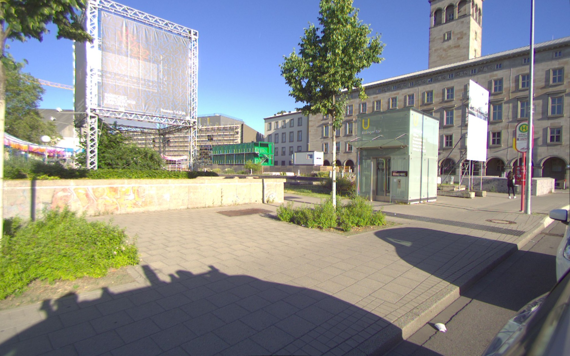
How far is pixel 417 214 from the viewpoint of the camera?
31.4 feet

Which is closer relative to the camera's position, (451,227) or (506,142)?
(451,227)

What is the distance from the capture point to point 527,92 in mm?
44786

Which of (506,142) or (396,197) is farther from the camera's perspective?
(506,142)

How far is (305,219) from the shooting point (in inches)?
294

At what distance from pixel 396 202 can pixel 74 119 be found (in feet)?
57.6

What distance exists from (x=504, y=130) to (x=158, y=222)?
56093 mm

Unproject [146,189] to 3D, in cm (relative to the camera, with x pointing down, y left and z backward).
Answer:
(42, 393, -859)

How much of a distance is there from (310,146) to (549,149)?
47.4 m

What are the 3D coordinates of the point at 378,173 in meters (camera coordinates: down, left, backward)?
(-0.03, -4.88, -14.83)

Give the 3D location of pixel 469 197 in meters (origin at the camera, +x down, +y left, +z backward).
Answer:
(1.28, -10.84, -16.94)

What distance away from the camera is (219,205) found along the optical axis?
10.1 m

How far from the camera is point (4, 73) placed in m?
3.83

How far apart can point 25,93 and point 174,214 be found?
215 ft

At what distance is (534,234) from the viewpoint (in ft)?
24.3

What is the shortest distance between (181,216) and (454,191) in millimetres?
17208

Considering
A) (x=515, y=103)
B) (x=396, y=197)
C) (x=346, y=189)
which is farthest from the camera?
(x=515, y=103)

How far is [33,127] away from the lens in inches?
2372

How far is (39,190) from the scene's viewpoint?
22.9ft

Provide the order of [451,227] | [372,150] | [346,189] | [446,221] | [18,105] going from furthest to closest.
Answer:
1. [18,105]
2. [346,189]
3. [372,150]
4. [446,221]
5. [451,227]

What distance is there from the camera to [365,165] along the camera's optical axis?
15.0m

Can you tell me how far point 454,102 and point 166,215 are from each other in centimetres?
5737

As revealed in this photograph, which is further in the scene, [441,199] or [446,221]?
[441,199]
